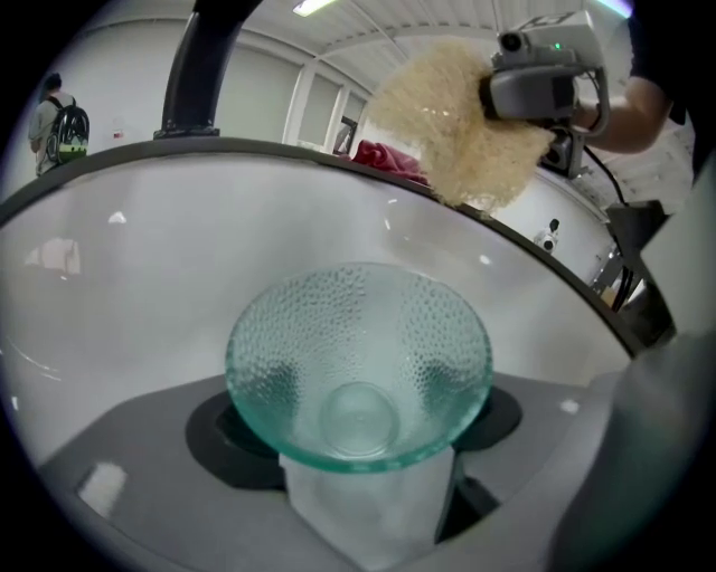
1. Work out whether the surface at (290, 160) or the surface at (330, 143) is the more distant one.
the surface at (330, 143)
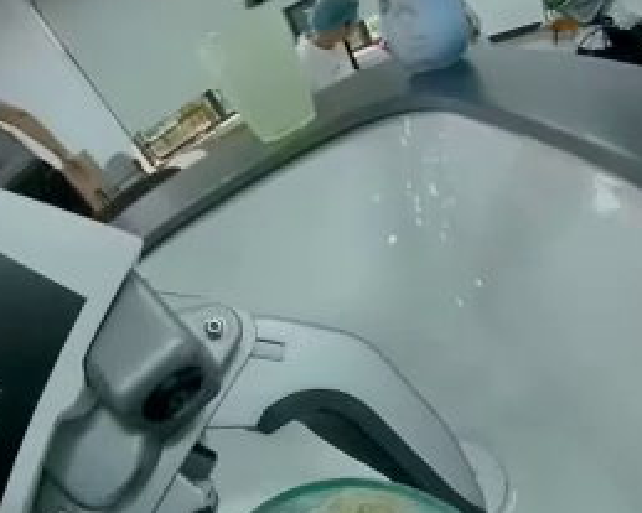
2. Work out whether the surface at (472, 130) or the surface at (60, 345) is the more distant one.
the surface at (472, 130)
